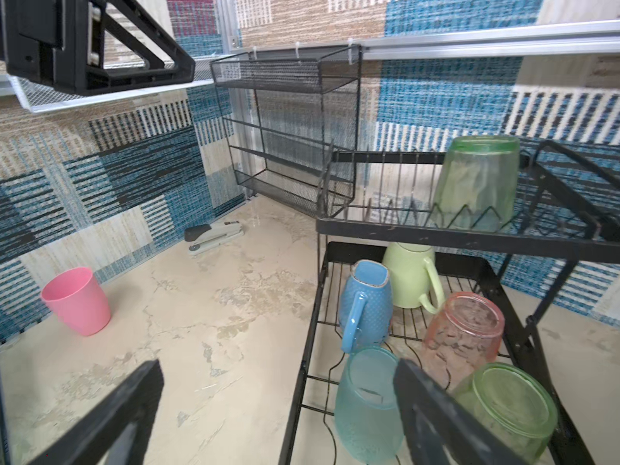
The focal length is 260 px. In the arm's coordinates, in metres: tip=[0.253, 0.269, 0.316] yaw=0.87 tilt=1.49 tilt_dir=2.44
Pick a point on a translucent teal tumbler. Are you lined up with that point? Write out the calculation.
Translucent teal tumbler: pixel (365, 405)
Going straight down, the gripper lands: below the picture
Gap right in the picture ~ 0.069 m
Gap up in the picture ~ 0.076 m
Picture right, in the arm's axes = (cos(yaw), sin(yaw)) = (cos(0.87), sin(0.87)) = (0.645, 0.764)
Picture up, in the arm's axes = (-sin(yaw), cos(yaw)) = (-0.764, 0.645)
Move = gap right * picture right + gap up * picture up = 0.069 * (0.645, 0.764) + 0.076 * (-0.764, 0.645) = (-0.014, 0.102) m
Target = tip + move = (0.253, 0.269) + (-0.014, 0.102) = (0.239, 0.371) m
Length of the move = sqrt((-0.014)**2 + 0.102**2) = 0.103 m
Lined up (within 0.02 m)? 0.103 >= 0.02, so no
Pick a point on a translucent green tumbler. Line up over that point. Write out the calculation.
Translucent green tumbler: pixel (508, 405)
Going straight down, the gripper lands: below the picture
Gap right in the picture ~ 0.208 m
Gap up in the picture ~ 0.080 m
Picture right, in the arm's axes = (cos(yaw), sin(yaw)) = (cos(0.87), sin(0.87)) = (0.645, 0.764)
Picture up, in the arm's axes = (-sin(yaw), cos(yaw)) = (-0.764, 0.645)
Move = gap right * picture right + gap up * picture up = 0.208 * (0.645, 0.764) + 0.080 * (-0.764, 0.645) = (0.073, 0.211) m
Target = tip + move = (0.253, 0.269) + (0.073, 0.211) = (0.326, 0.480) m
Length of the move = sqrt(0.073**2 + 0.211**2) = 0.223 m
Lined up before moving (within 0.02 m)? 0.223 >= 0.02, so no
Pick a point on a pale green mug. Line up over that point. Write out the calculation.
Pale green mug: pixel (409, 277)
Going straight down, the gripper lands: below the picture
Gap right in the picture ~ 0.196 m
Gap up in the picture ~ 0.273 m
Picture right, in the arm's axes = (cos(yaw), sin(yaw)) = (cos(0.87), sin(0.87)) = (0.645, 0.764)
Picture up, in the arm's axes = (-sin(yaw), cos(yaw)) = (-0.764, 0.645)
Move = gap right * picture right + gap up * picture up = 0.196 * (0.645, 0.764) + 0.273 * (-0.764, 0.645) = (-0.082, 0.326) m
Target = tip + move = (0.253, 0.269) + (-0.082, 0.326) = (0.171, 0.595) m
Length of the move = sqrt((-0.082)**2 + 0.326**2) = 0.336 m
Lined up before moving (within 0.02 m)? 0.336 >= 0.02, so no
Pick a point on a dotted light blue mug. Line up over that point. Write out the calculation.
Dotted light blue mug: pixel (367, 306)
Going straight down, the gripper lands: below the picture
Gap right in the picture ~ 0.111 m
Gap up in the picture ~ 0.210 m
Picture right, in the arm's axes = (cos(yaw), sin(yaw)) = (cos(0.87), sin(0.87)) = (0.645, 0.764)
Picture up, in the arm's axes = (-sin(yaw), cos(yaw)) = (-0.764, 0.645)
Move = gap right * picture right + gap up * picture up = 0.111 * (0.645, 0.764) + 0.210 * (-0.764, 0.645) = (-0.089, 0.220) m
Target = tip + move = (0.253, 0.269) + (-0.089, 0.220) = (0.164, 0.489) m
Length of the move = sqrt((-0.089)**2 + 0.220**2) = 0.237 m
Lined up before moving (within 0.02 m)? 0.237 >= 0.02, so no
